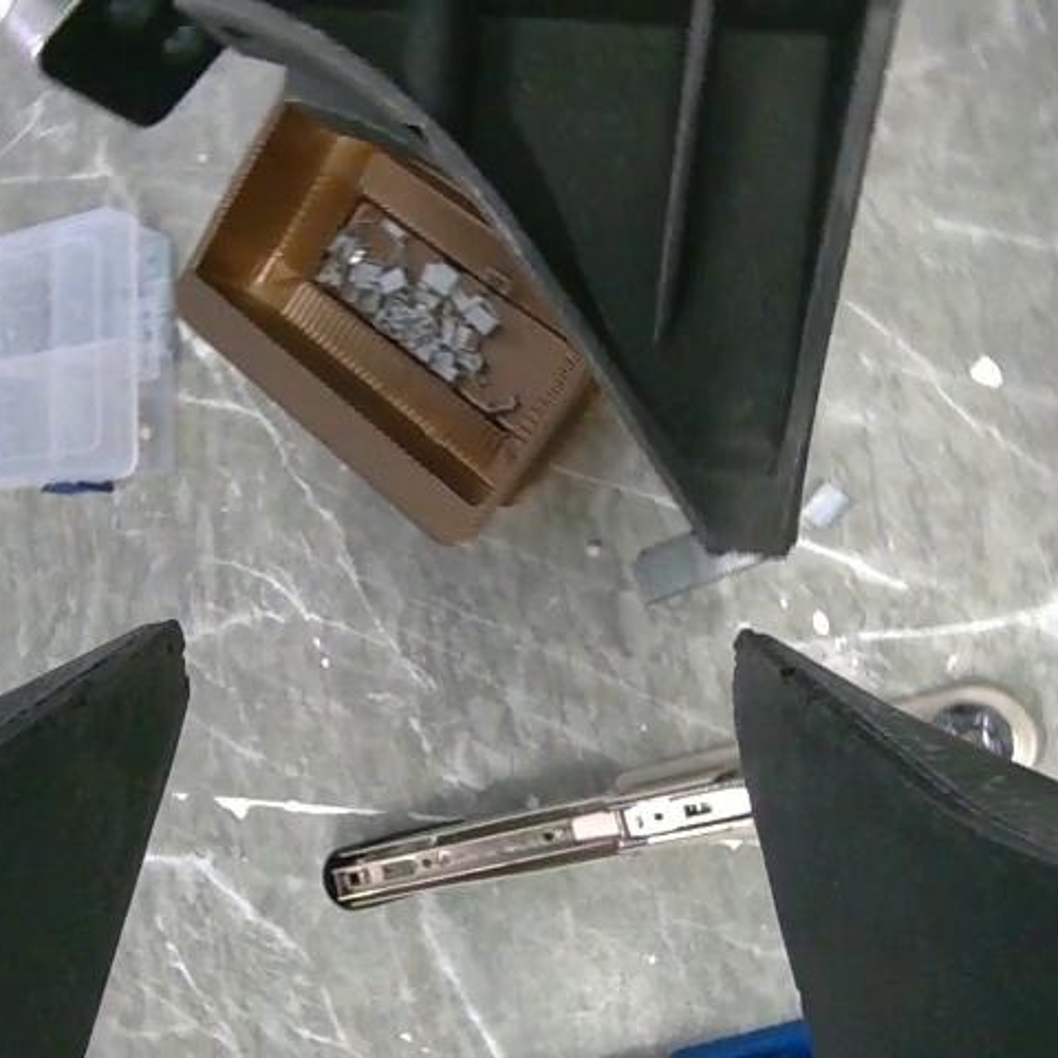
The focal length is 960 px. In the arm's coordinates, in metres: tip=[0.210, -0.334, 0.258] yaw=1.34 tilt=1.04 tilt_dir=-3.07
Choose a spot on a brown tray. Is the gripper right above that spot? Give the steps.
Brown tray: at (446, 457)
Spot straight below the gripper: (761, 627)
Error right in the image ~ -0.130 m
Error up in the image ~ 0.071 m
Image right, in the arm's axes = (cos(yaw), sin(yaw)) = (cos(1.34), sin(1.34)) = (0.229, 0.973)
Image up, in the arm's axes = (-sin(yaw), cos(yaw)) = (-0.973, 0.229)
Move = error right * image right + error up * image up = -0.130 * (0.229, 0.973) + 0.071 * (-0.973, 0.229) = (-0.099, -0.110) m
New position = tip + move = (0.210, -0.334) + (-0.099, -0.110) = (0.111, -0.444) m
Distance to move = sqrt((-0.099)**2 + (-0.110)**2) = 0.148 m
Lined up (within 0.02 m)? 0.148 >= 0.02, so no
